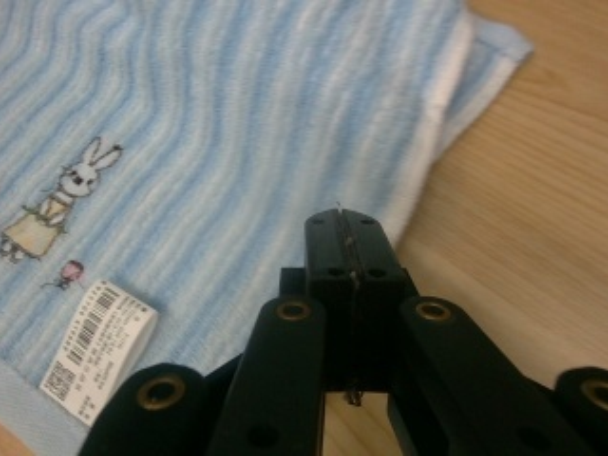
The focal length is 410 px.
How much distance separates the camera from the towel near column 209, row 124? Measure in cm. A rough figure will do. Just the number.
18
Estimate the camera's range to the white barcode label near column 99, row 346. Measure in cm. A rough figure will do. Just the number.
14
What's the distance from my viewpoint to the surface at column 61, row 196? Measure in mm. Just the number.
167
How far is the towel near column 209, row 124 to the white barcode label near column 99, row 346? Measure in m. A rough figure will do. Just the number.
0.10
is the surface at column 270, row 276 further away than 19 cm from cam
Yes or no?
No
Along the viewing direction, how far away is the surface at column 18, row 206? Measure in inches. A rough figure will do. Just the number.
7
